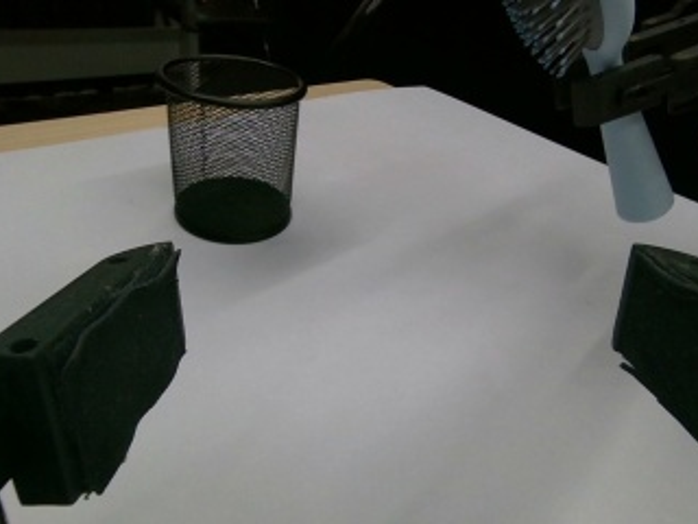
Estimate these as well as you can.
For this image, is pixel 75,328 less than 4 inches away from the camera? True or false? true
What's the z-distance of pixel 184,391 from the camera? approximately 8.9 inches
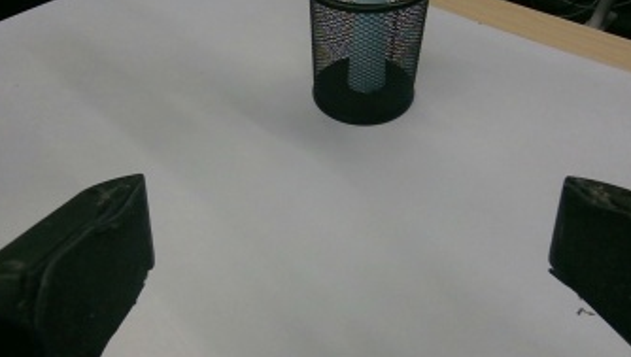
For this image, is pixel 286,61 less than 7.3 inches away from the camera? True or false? false
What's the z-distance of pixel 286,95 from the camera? approximately 13.4 inches
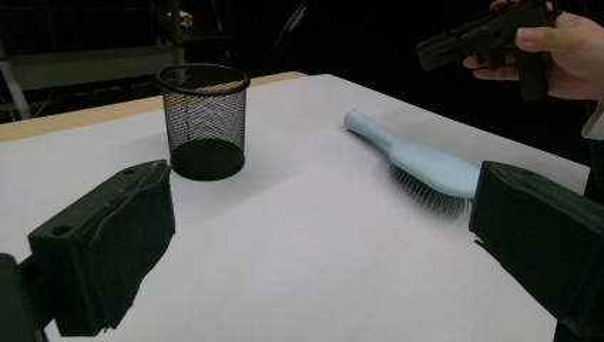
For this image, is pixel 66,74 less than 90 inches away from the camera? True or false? true
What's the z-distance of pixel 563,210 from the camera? approximately 2.7 inches
